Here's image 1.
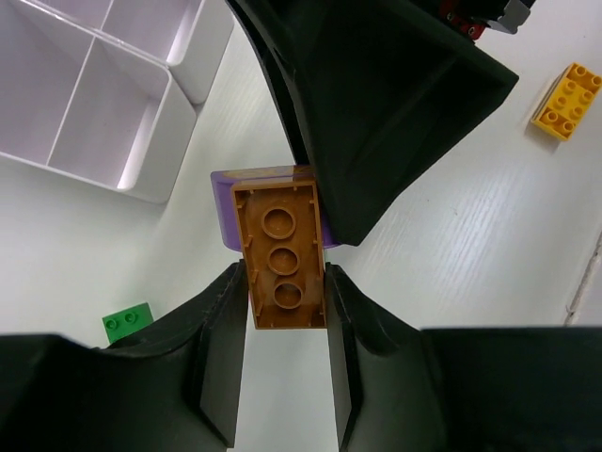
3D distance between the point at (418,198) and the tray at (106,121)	26.0 cm
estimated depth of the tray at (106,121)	27.9 cm
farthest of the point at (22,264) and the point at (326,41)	the point at (22,264)
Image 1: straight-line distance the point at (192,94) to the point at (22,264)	20.9 cm
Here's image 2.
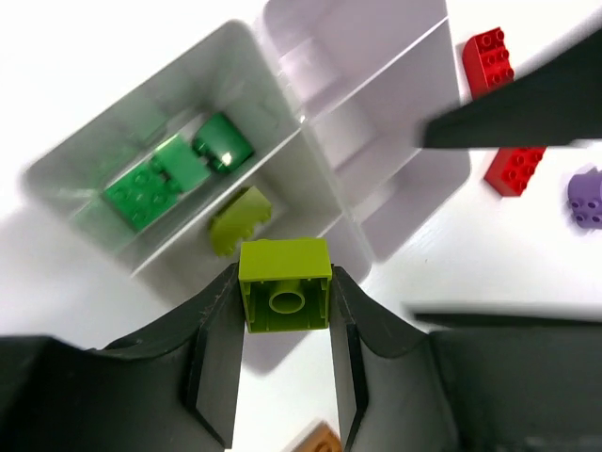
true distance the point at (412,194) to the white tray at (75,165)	21.9 cm
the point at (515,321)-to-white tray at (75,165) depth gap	4.3 cm
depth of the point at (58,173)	13.2 cm
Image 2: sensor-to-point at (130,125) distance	15.8 cm
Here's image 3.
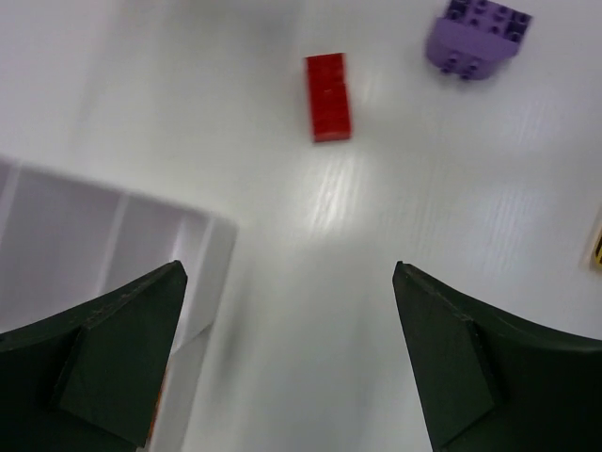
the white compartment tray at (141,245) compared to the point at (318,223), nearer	the white compartment tray at (141,245)
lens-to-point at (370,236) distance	29.0 cm
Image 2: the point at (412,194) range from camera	28.0 cm
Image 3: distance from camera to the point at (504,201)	28.4 cm
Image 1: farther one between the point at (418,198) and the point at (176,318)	the point at (418,198)
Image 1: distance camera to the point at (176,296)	31.6 cm
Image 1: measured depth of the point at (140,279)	31.7 cm
